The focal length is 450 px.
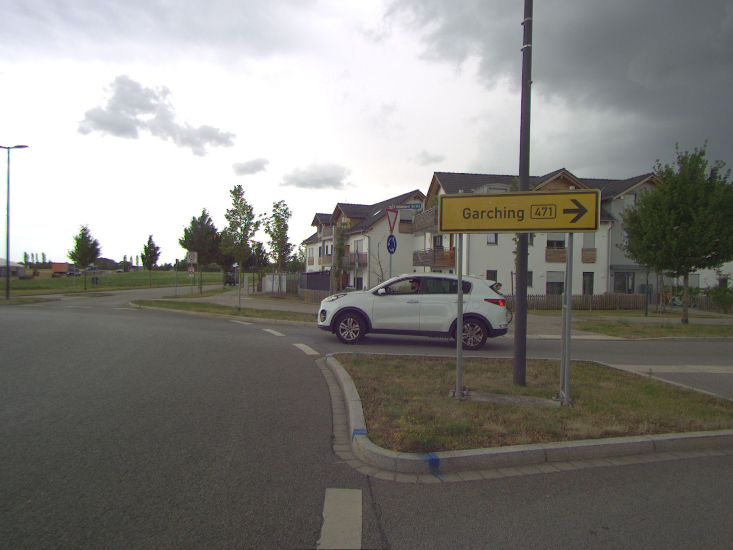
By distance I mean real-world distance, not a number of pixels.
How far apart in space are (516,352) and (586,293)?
23.1 metres

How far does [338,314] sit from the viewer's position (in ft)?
33.5

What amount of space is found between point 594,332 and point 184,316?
12945 mm

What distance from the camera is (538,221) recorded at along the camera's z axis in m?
5.23

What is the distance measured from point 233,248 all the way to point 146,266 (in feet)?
133

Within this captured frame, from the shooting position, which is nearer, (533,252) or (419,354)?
(419,354)

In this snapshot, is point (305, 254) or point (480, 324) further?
point (305, 254)

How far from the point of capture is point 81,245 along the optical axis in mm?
40660

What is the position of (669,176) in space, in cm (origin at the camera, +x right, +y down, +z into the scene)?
(1237, -387, 1912)

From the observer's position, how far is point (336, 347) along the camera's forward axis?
356 inches

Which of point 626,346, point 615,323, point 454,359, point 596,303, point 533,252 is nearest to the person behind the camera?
point 454,359

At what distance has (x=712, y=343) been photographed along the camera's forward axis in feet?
38.6

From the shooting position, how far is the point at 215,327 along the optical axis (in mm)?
11736

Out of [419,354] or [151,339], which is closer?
[419,354]

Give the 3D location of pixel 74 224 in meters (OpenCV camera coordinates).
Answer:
(-27.22, -4.50, 40.84)

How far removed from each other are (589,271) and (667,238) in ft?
56.5

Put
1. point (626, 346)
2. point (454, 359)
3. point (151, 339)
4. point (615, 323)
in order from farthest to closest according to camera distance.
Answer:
point (615, 323) → point (626, 346) → point (151, 339) → point (454, 359)

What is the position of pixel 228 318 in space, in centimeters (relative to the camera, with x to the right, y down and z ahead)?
(-441, 134, 1423)

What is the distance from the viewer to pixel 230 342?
30.1 ft

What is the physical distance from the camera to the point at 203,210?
36632 millimetres

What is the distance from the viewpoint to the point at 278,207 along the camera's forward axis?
114ft

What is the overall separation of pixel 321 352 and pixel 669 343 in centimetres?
885

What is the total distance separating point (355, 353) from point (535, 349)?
413 cm
